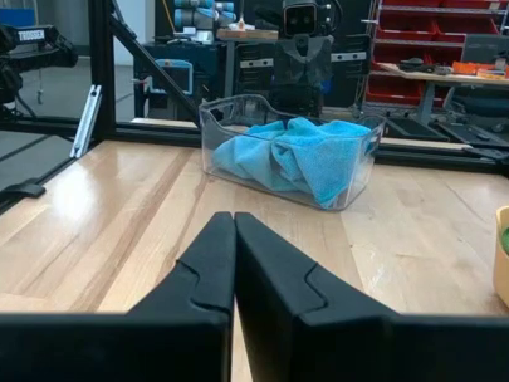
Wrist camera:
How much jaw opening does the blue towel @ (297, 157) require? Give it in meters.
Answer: 0.109 meters
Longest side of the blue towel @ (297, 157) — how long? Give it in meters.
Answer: 0.154 meters
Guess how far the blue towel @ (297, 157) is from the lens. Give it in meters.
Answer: 0.533 meters
